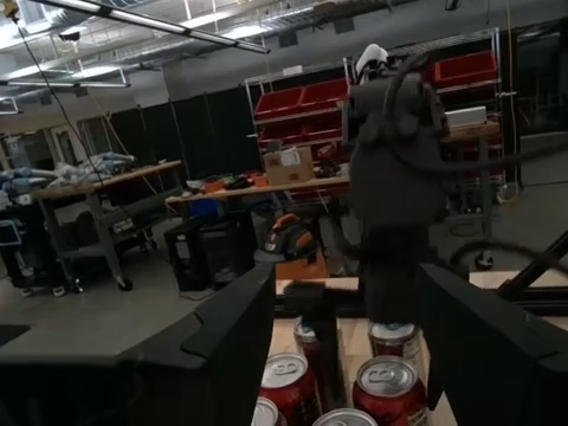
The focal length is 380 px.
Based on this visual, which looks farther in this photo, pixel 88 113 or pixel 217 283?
pixel 88 113

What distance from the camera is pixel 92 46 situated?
523.7 cm

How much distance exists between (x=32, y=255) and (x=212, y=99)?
2733 mm

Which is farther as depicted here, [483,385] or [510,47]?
[510,47]

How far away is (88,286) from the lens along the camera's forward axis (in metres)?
3.92

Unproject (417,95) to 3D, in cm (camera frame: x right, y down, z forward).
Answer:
(10.8, -9.6, 30.3)

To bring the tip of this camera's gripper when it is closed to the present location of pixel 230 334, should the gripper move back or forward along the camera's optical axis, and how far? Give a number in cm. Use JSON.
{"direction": "back", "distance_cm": 4.1}

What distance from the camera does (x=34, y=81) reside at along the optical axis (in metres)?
5.48

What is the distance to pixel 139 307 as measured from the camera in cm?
319.8

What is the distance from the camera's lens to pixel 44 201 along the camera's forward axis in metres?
3.68

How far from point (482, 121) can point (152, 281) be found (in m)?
3.14

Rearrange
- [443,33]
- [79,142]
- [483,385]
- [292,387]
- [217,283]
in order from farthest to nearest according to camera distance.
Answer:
[79,142], [443,33], [217,283], [292,387], [483,385]

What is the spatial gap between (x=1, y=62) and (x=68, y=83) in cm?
77.4

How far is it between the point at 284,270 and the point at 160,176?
2594 mm

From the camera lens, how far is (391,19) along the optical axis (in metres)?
4.95

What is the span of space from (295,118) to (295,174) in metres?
1.78

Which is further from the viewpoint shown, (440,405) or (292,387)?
(440,405)

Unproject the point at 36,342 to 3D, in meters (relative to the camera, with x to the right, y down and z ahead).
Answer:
(-1.828, 0.961, 2.955)

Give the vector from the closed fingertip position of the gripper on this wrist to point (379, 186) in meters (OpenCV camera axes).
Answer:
(0.042, -0.037, 0.134)

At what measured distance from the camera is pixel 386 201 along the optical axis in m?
0.24

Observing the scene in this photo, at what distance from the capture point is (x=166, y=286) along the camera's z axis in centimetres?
351.7

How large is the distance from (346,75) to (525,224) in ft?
8.77

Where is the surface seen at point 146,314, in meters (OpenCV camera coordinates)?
(-1.062, 0.786, 3.047)

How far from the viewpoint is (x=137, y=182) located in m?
4.11

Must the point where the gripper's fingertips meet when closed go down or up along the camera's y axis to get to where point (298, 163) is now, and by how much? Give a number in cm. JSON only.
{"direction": "up", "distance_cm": 40.0}

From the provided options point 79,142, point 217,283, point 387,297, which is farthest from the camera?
point 79,142

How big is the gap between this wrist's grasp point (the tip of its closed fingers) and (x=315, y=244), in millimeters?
2441
